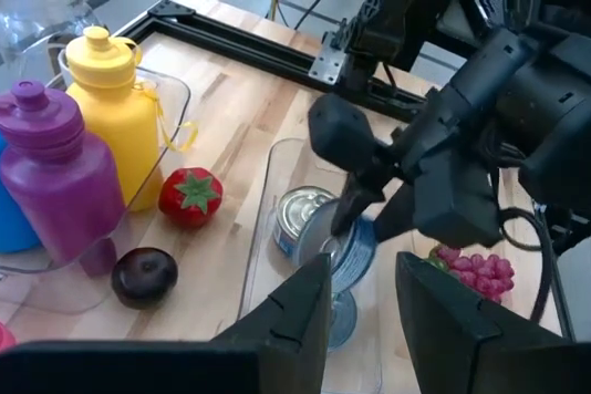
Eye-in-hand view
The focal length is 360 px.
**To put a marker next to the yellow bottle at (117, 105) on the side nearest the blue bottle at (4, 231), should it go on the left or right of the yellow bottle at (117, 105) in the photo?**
Left.

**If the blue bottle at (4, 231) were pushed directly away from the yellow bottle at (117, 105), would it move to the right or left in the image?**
Left.

